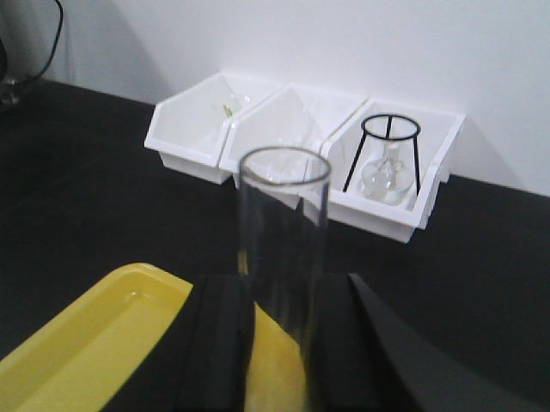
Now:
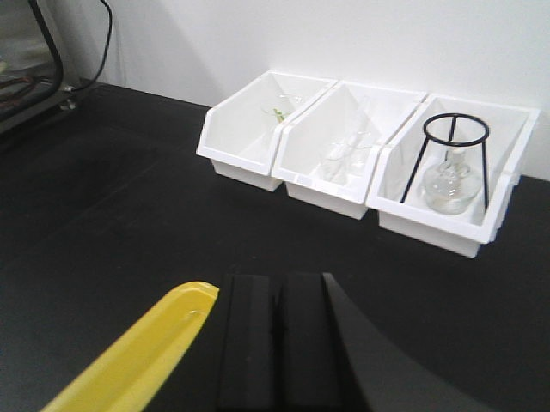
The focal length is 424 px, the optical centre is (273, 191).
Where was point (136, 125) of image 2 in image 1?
[82, 121]
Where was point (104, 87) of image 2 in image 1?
[50, 84]
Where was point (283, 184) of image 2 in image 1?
[231, 177]
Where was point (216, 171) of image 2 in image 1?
[164, 164]
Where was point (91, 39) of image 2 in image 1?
[40, 36]
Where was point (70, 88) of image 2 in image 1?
[13, 82]
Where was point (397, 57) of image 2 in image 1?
[341, 62]
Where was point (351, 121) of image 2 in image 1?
[298, 122]
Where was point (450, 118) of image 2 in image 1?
[386, 118]
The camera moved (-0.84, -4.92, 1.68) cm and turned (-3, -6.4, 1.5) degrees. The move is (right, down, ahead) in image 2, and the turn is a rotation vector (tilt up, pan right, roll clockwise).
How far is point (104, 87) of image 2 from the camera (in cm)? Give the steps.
In image 1: (50, 84)
Lens distortion: small
Corrected for the turn = (50, 84) rotated by (3, 6.4, -1.5) degrees = (102, 71)
Disparity in y = 71 - 87 = -16 px
Pixels from centre = 71 - 191 = -120 px
Depth = (focal length * move down - pixels from centre * move ahead) / disparity = (424 * (-4.92) - (-120) * 1.68) / (-16) = (-2086.08 - (-201.6)) / (-16) = -1884.48 / (-16) = 117.8 cm
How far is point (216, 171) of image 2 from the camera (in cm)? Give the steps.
In image 1: (164, 164)
Lens distortion: small
Corrected for the turn = (164, 164) rotated by (3, 6.4, -1.5) degrees = (212, 145)
Disparity in y = 145 - 171 = -26 px
Pixels from centre = 145 - 191 = -46 px
Depth = (focal length * move down - pixels from centre * move ahead) / disparity = (424 * (-4.92) - (-46) * 1.68) / (-26) = (-2086.08 - (-77.28)) / (-26) = -2008.8 / (-26) = 77.3 cm
